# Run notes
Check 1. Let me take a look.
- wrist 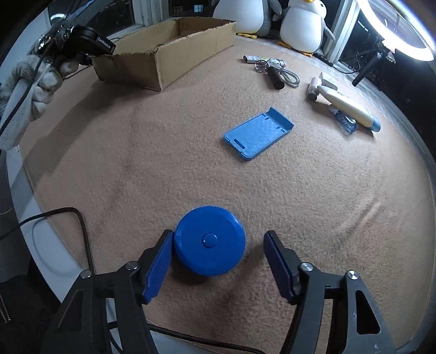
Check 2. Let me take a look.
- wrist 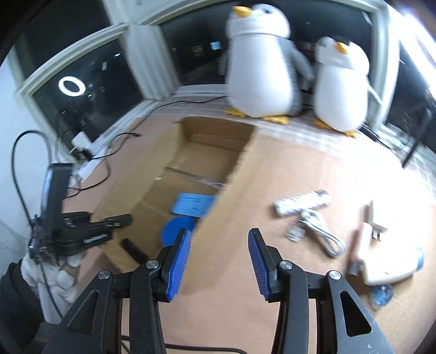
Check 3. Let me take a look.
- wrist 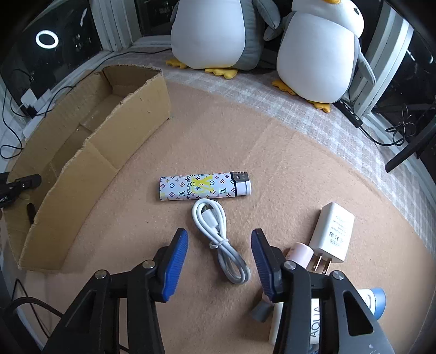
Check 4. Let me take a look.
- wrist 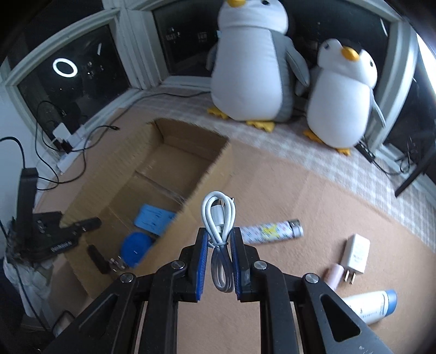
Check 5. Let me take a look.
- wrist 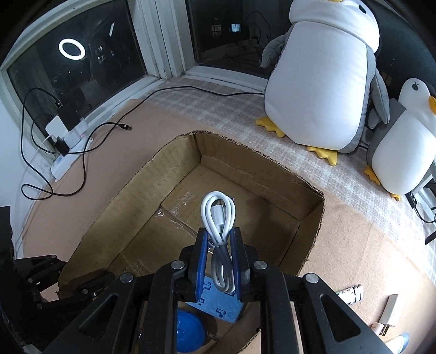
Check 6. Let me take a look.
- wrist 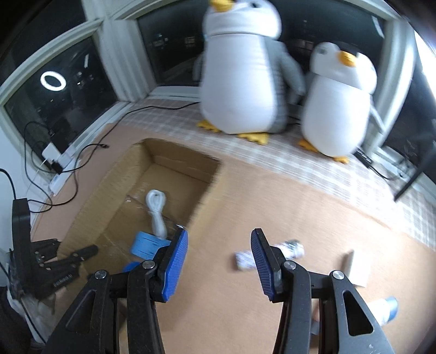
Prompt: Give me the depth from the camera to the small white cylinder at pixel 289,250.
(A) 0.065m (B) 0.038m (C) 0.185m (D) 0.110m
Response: (C)

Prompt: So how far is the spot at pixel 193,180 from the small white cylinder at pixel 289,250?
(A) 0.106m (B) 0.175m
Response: (B)

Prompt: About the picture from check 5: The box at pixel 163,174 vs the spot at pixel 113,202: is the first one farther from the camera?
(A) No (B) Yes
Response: (B)

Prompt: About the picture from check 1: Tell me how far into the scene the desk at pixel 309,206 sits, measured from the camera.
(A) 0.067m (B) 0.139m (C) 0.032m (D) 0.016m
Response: (B)

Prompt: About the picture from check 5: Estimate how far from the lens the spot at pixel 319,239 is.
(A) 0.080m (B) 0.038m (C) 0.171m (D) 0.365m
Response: (C)

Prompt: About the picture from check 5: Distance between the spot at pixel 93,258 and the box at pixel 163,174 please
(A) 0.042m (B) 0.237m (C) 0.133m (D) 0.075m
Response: (C)

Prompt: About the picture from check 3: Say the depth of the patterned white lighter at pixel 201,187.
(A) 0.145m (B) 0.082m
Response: (A)

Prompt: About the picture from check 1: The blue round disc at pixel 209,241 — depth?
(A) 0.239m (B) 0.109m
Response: (B)

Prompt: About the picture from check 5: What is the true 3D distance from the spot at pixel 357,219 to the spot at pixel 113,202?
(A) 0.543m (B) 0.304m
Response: (B)

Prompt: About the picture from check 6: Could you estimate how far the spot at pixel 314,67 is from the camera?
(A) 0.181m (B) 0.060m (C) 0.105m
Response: (A)

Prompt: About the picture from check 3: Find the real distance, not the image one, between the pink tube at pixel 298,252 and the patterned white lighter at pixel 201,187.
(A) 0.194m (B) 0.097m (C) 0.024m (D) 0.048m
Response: (B)

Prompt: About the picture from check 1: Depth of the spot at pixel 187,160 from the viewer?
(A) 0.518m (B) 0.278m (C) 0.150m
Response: (C)

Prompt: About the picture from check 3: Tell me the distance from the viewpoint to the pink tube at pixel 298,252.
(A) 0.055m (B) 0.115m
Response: (B)

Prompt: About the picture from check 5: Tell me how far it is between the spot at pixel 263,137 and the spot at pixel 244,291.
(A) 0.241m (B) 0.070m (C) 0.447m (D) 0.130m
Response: (A)

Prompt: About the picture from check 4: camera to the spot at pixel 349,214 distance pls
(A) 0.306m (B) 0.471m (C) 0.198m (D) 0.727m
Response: (C)

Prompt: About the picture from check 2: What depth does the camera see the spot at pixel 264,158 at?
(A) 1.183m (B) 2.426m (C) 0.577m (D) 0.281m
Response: (D)

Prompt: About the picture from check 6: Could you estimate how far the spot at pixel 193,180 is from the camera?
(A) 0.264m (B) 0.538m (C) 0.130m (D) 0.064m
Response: (A)

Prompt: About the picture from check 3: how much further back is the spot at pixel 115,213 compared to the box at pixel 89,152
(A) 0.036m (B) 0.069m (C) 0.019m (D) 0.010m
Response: (A)

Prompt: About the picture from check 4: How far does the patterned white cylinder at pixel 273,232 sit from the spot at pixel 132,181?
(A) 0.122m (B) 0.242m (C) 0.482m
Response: (B)

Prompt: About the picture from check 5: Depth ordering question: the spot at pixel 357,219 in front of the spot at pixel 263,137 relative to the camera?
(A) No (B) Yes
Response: (B)

